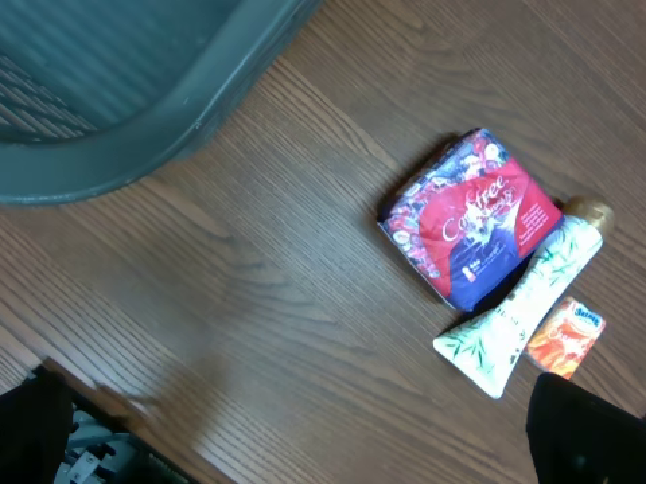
depth check: pixel (209, 273) vs pixel (634, 347), which is farther
pixel (634, 347)
How far away from the viewer does pixel (444, 100) sit? A rough figure will do.
approximately 45 cm
Find the depth of pixel (201, 273). A rough figure will do.
approximately 41 cm
Pixel (225, 89) closer than pixel (331, 200)?
yes
From the viewpoint of this shot, is pixel (314, 386) under 30 cm away?
no
